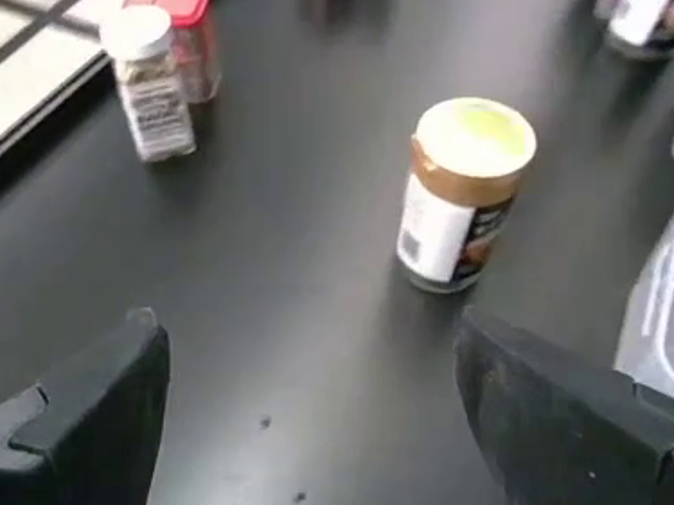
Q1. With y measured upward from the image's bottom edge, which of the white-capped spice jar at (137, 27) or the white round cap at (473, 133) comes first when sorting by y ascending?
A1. the white round cap

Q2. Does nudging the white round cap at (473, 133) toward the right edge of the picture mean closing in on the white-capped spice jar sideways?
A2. no

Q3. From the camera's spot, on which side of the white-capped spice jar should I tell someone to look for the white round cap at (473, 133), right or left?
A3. right

